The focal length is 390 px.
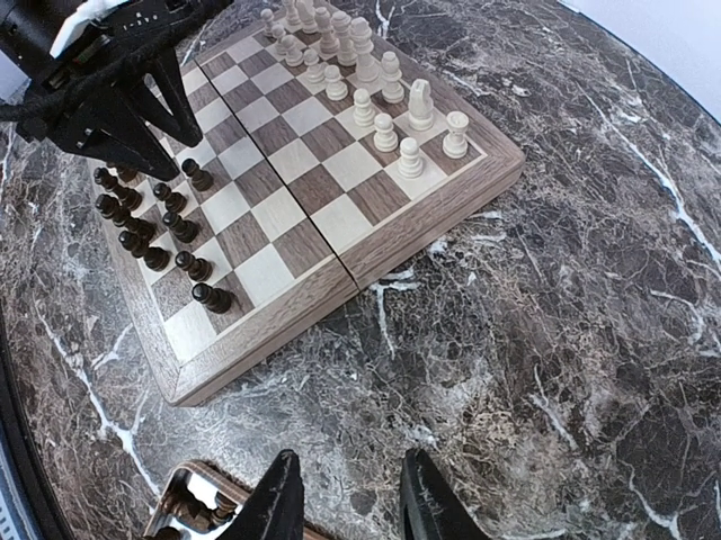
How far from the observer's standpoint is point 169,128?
22.6 cm

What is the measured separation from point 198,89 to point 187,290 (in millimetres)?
192

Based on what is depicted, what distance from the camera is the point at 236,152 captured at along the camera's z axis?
27.0 centimetres

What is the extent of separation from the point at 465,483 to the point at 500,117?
26.6 centimetres

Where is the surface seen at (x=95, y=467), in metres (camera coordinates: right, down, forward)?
(-0.201, 0.155, 0.232)

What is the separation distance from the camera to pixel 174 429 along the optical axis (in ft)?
0.77

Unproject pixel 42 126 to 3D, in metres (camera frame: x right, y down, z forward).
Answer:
(-0.167, -0.079, 0.154)

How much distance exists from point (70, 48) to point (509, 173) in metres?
0.27

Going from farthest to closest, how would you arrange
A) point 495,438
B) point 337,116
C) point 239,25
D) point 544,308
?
point 239,25 → point 337,116 → point 544,308 → point 495,438

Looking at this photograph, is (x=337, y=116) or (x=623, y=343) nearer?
(x=623, y=343)

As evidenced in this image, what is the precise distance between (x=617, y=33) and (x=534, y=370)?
39.5 cm

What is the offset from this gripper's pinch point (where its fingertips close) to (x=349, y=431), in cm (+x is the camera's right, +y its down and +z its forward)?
(0.0, 4.5, 12.6)

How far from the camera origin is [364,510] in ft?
0.66

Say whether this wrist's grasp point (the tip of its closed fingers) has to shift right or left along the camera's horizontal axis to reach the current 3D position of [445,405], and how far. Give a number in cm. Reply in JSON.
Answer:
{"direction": "right", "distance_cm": 5.7}

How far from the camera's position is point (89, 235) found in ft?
1.00

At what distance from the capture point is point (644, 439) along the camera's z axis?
0.18 meters

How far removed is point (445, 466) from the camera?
0.20m

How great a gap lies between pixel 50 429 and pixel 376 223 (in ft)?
1.07

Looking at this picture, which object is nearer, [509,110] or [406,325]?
[406,325]

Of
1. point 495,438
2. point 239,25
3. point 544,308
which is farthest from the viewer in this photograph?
point 239,25

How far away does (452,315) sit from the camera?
0.23m

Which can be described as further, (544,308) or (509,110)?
(509,110)

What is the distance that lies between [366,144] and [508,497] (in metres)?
0.25

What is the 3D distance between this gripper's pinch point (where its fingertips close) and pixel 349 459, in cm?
13.5

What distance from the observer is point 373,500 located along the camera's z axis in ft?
0.67

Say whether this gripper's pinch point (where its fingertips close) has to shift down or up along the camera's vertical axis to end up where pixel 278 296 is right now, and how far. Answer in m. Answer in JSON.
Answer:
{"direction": "up", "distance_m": 0.037}

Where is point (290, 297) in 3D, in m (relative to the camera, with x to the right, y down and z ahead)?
(-0.035, 0.016, 0.226)
